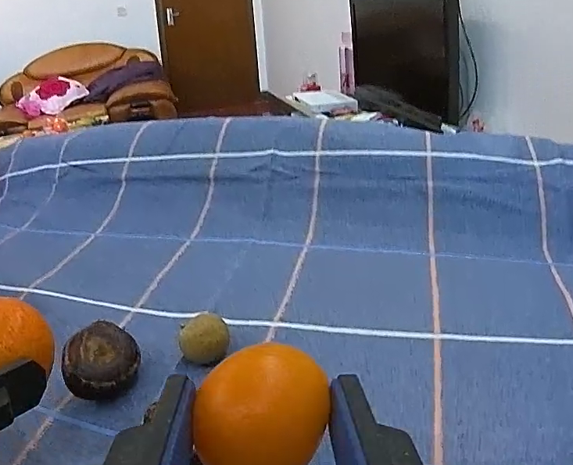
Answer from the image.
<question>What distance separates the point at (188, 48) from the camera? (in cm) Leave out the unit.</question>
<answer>406</answer>
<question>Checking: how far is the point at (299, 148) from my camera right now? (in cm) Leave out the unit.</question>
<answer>39</answer>
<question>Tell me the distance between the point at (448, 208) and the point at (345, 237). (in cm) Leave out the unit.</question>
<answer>8</answer>
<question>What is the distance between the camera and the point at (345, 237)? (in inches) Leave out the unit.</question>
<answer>14</answer>
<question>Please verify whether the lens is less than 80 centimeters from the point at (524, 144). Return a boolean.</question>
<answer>true</answer>
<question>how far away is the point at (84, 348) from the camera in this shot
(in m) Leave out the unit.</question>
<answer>0.21</answer>
